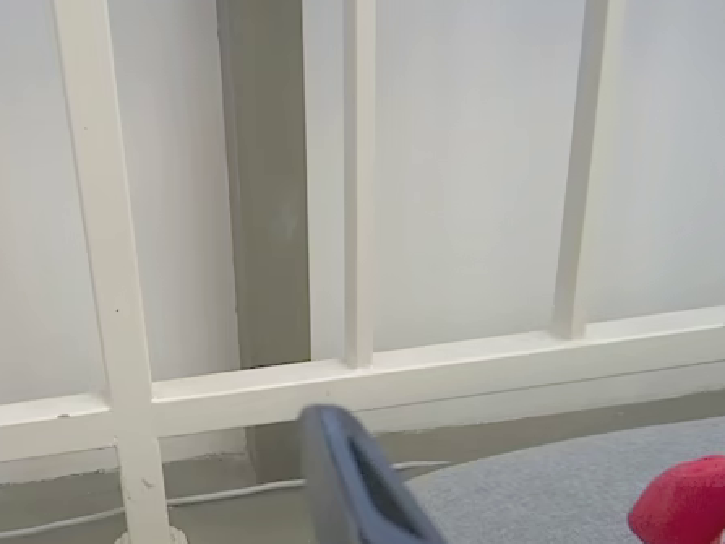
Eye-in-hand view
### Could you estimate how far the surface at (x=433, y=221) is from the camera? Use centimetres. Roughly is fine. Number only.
99

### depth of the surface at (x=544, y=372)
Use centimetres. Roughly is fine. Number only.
77

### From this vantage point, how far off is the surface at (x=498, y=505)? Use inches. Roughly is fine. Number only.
16

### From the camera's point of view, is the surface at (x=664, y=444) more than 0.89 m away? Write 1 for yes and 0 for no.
0

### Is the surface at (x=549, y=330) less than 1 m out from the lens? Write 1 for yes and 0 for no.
1

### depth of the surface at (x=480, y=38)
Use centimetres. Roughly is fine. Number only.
94

